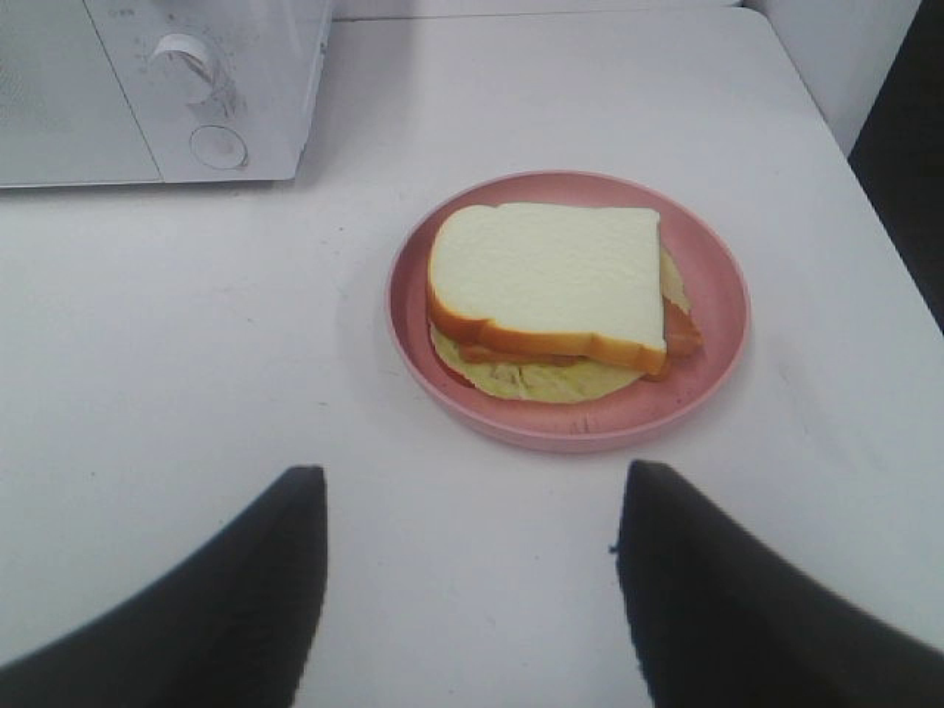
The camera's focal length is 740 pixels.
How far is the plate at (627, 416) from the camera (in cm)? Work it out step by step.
True span ≈ 20.6 cm
Edges: (388, 311), (748, 311)
Span in pixels = 748 - 388 = 360 px
Distance from the camera = focal length × true span / span in pixels = 740 × 20.6 / 360 = 42.3 cm
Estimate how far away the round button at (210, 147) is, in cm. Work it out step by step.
True span ≈ 3.6 cm
Edges: (191, 147), (245, 147)
Span in pixels = 245 - 191 = 54 px
Distance from the camera = focal length × true span / span in pixels = 740 × 3.6 / 54 = 49.3 cm
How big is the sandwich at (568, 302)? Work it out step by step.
True span ≈ 15.4 cm
Edges: (428, 302), (688, 302)
Span in pixels = 688 - 428 = 260 px
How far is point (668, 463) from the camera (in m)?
0.40
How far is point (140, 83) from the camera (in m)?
0.46
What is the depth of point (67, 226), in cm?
52.3
